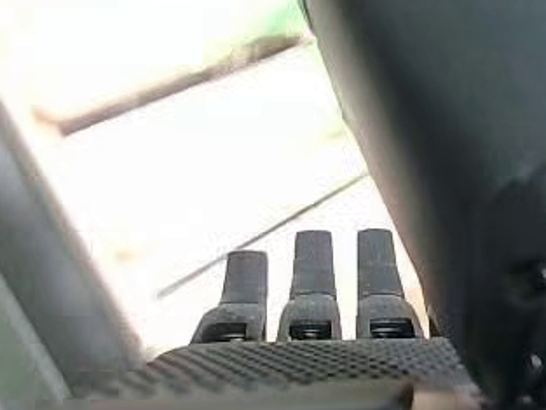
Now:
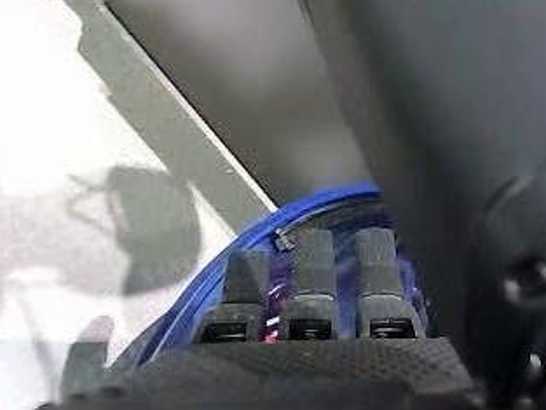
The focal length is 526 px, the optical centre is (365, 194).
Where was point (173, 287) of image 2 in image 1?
out of view
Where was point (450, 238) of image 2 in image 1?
on the gripper
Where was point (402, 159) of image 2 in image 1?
on the gripper
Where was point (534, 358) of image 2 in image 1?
on the gripper
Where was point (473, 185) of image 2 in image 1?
on the gripper
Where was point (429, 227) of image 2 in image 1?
on the gripper
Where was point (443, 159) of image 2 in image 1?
on the gripper
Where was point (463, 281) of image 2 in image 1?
on the gripper
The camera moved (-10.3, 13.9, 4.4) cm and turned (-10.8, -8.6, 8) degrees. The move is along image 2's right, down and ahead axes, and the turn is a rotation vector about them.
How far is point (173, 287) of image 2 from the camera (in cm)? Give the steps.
Same point in image 1: out of view, so can't triangulate
Depth ≈ 57.4 cm
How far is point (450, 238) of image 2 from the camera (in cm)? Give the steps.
Same point in image 1: it moves with the camera, so can't triangulate
Depth ≈ 5.9 cm
